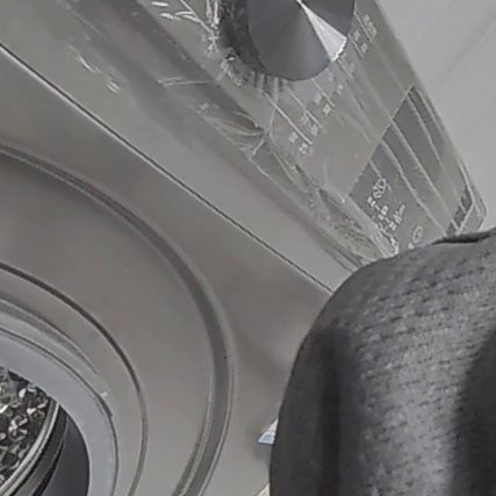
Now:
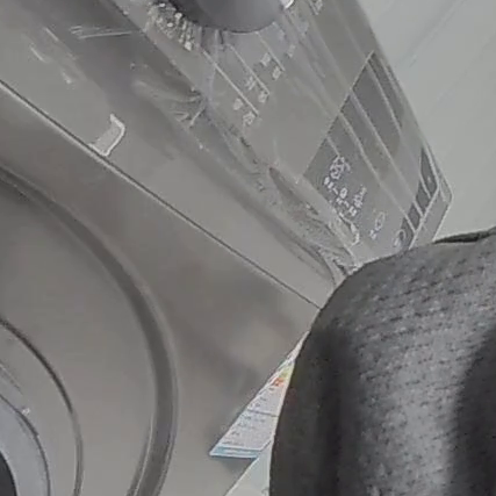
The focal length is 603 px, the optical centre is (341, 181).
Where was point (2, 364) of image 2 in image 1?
[86, 352]
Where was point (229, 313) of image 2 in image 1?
[274, 315]
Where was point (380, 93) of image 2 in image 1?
[419, 123]
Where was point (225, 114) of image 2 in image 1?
[283, 145]
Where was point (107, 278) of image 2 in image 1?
[178, 282]
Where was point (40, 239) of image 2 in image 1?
[123, 249]
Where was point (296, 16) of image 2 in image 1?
[344, 61]
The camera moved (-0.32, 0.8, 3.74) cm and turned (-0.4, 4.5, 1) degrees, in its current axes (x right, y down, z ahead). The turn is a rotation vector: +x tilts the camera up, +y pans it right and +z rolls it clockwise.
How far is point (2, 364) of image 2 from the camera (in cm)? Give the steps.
In image 1: (86, 352)
Lens distortion: too large to triangulate
Depth ≈ 21.4 cm
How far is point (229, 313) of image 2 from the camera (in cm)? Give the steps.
In image 1: (274, 315)
Lens distortion: small
Without the rotation = (274, 315) rotated by (0.4, -4.5, -1) degrees = (228, 314)
Disparity in x = 228 − 229 = -1 px, too small to triangulate
Depth ≈ 29.0 cm
